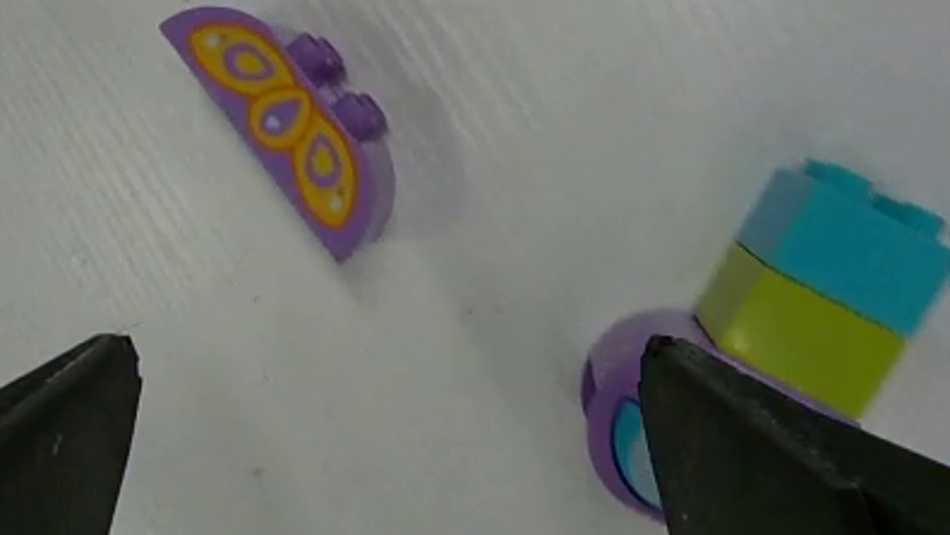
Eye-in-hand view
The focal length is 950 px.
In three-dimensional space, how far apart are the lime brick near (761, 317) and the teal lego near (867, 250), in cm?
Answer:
2.3 cm
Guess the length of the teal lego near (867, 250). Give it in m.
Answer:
0.039 m
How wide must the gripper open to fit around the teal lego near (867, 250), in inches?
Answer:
0.9 in
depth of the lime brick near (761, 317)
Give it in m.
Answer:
0.187 m
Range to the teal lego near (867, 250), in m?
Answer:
0.182 m
